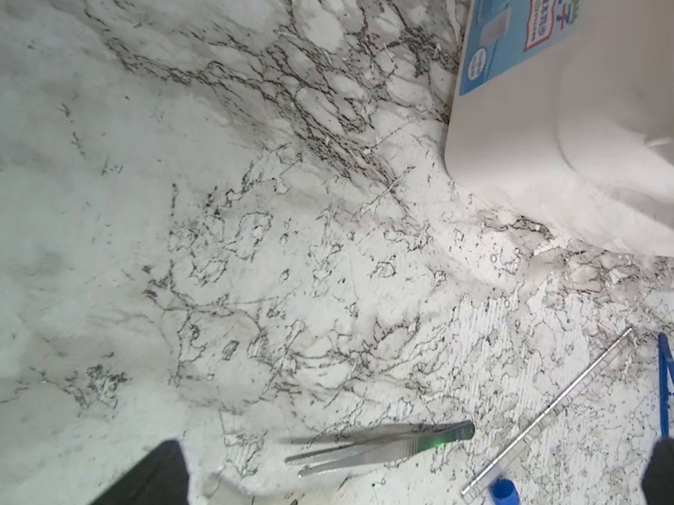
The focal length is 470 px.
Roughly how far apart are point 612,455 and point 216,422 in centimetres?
29.9

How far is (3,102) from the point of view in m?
0.204

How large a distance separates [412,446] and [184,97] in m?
0.211

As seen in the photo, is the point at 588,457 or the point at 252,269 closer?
the point at 252,269

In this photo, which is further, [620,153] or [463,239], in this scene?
[463,239]

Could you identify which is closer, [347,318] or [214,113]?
[214,113]

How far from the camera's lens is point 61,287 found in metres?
0.213

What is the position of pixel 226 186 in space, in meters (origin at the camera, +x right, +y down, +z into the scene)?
(-0.051, -0.031, 0.237)

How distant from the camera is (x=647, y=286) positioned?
37.2 centimetres

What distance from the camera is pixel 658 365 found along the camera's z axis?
37.7cm

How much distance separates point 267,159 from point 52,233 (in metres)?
0.093

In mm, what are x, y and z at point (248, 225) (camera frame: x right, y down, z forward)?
(-41, -14, 241)

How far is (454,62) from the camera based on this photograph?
0.956 ft

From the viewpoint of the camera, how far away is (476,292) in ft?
0.977

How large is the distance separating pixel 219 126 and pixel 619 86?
18.0cm

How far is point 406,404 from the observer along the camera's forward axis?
27.7 centimetres

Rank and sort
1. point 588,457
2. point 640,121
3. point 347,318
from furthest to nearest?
point 588,457
point 347,318
point 640,121

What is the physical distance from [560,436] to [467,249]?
149 mm

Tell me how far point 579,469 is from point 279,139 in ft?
0.993

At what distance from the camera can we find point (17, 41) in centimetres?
20.5

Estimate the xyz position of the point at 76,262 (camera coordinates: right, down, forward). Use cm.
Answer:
(-10.4, 0.2, 21.5)

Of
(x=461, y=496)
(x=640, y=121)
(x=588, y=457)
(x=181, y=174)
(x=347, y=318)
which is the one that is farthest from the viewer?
(x=588, y=457)

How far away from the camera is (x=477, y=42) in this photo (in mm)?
265
